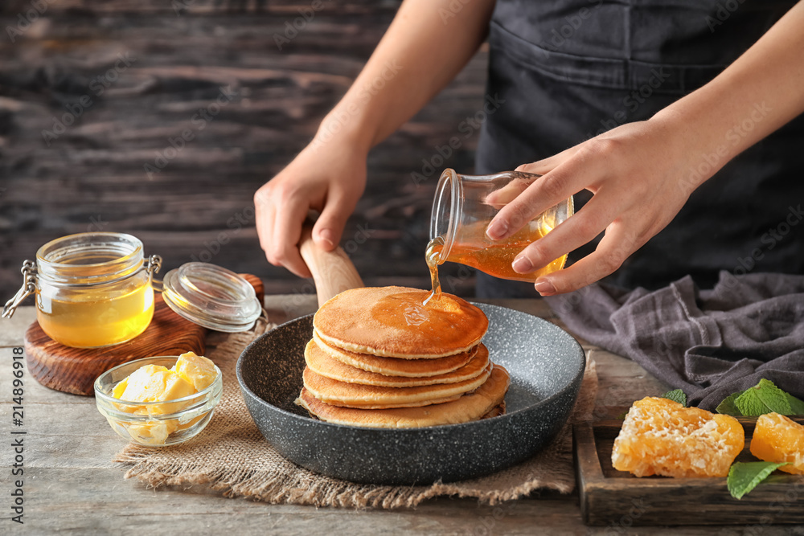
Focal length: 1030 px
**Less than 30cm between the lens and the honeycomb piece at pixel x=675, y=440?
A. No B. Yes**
A

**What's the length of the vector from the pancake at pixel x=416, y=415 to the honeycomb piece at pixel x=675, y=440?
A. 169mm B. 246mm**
A

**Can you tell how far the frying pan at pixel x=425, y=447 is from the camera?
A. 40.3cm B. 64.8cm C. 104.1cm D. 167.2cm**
B

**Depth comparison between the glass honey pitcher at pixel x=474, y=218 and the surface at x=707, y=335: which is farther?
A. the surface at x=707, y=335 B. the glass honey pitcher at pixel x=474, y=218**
A

